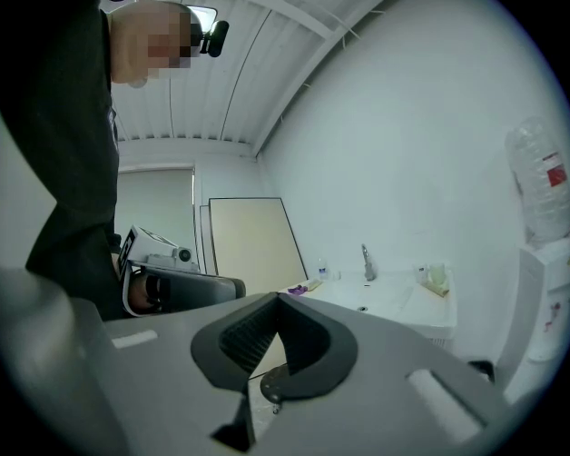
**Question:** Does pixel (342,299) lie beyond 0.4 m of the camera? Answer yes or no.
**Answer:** yes

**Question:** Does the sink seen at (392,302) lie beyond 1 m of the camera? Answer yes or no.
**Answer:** no

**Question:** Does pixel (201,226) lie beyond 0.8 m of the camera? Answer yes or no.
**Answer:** yes

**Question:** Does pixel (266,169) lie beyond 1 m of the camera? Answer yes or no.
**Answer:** yes

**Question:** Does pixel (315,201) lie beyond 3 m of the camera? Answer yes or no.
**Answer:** no

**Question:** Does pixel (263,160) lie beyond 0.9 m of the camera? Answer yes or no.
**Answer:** yes

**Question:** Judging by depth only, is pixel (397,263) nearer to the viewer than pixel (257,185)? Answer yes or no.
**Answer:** yes

